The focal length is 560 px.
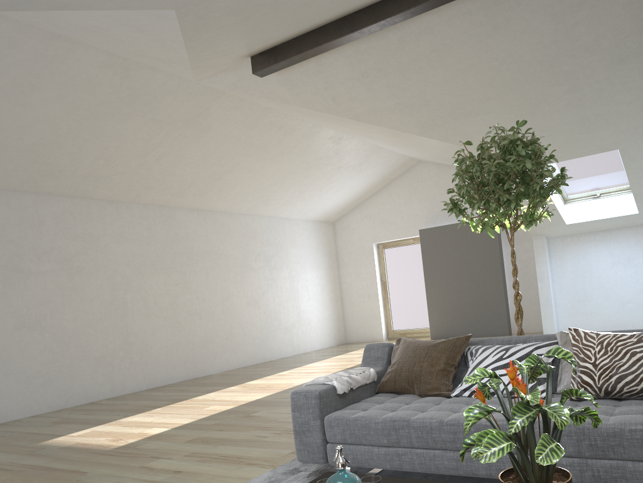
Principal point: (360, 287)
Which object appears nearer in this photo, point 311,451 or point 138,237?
point 311,451

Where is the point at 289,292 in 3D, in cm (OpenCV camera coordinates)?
(-142, 9, 1119)

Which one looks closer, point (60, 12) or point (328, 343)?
point (60, 12)

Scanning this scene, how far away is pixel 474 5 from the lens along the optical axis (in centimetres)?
508

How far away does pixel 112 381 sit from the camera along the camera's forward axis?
7750mm

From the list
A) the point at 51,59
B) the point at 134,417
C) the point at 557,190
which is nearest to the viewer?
the point at 557,190

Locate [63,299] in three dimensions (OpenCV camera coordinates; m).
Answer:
(-3.87, 0.15, 7.28)

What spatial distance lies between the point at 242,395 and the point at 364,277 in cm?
615

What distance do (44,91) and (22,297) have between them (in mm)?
2605

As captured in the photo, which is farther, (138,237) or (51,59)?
(138,237)

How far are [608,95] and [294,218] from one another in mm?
6868

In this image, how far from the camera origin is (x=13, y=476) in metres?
4.00

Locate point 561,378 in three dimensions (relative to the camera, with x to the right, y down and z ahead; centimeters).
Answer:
(103, 46, 285)

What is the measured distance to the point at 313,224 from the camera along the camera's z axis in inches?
477

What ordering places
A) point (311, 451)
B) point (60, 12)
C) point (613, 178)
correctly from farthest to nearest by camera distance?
point (613, 178) > point (60, 12) > point (311, 451)

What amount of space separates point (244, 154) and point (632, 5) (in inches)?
214

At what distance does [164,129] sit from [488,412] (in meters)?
6.65

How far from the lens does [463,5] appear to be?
5.09 m

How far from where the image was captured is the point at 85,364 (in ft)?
24.4

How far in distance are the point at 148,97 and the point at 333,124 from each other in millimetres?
2560

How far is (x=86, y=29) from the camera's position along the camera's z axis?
4.49 metres

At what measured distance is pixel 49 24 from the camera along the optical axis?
4669mm

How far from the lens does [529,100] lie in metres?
6.22
